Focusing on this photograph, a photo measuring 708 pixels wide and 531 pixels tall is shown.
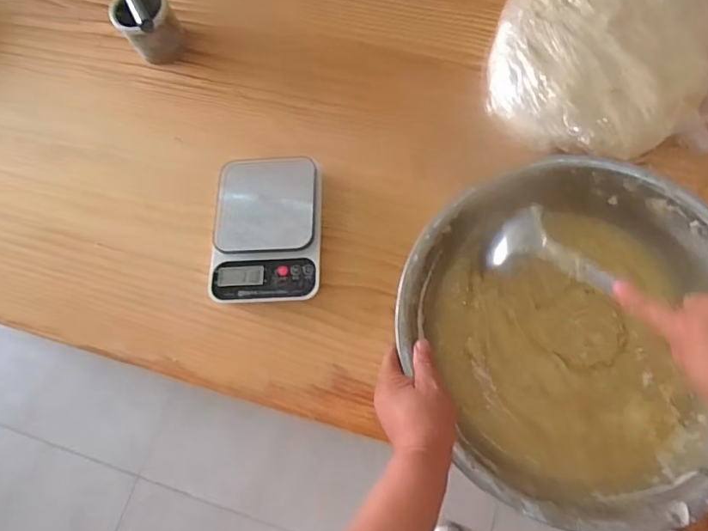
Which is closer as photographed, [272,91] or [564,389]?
[564,389]

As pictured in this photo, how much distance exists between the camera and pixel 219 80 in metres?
0.710

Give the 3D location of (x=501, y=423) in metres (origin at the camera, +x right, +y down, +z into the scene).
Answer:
(0.144, 0.152, 0.525)

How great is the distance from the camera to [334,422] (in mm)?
560

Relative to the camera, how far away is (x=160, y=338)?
1.982 ft

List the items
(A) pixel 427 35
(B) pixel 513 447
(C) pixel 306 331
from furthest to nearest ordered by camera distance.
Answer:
1. (A) pixel 427 35
2. (C) pixel 306 331
3. (B) pixel 513 447

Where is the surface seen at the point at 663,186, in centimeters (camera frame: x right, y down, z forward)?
(30.4, -7.7, 50.1)

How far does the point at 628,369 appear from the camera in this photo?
54.1 centimetres

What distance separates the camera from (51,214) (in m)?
0.669

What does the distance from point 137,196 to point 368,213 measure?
29.0 centimetres

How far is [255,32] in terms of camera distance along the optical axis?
2.369 ft

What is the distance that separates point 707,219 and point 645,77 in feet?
0.626

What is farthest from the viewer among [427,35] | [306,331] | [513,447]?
[427,35]

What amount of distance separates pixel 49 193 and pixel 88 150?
0.071 meters

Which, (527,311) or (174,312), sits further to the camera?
(174,312)

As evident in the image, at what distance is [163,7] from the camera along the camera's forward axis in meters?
0.666

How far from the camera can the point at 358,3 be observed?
28.43 inches

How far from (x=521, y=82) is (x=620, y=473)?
0.426m

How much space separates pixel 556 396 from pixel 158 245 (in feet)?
1.557

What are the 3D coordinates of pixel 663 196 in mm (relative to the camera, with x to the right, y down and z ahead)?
(307, -69, 507)

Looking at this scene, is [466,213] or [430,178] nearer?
[466,213]

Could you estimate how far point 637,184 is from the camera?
0.513m

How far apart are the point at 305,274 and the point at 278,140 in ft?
0.644
